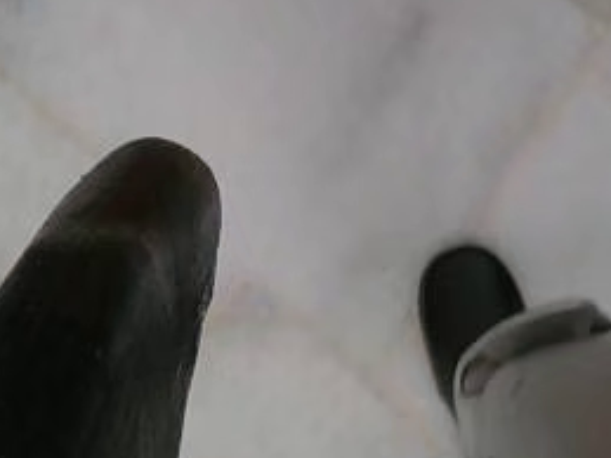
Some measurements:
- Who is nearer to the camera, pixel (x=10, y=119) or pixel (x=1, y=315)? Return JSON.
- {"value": "pixel (x=1, y=315)"}
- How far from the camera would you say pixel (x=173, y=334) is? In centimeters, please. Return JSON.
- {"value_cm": 8.7}
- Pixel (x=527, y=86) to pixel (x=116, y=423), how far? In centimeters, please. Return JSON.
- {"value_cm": 60.0}
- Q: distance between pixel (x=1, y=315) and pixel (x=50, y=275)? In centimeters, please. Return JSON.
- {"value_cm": 0.5}
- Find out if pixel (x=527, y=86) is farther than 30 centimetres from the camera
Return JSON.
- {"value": true}
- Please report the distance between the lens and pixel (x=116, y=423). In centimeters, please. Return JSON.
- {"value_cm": 6.9}
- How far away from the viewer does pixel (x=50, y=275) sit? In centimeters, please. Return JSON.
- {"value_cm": 7.4}
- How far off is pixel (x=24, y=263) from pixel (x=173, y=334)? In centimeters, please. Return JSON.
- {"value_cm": 1.6}
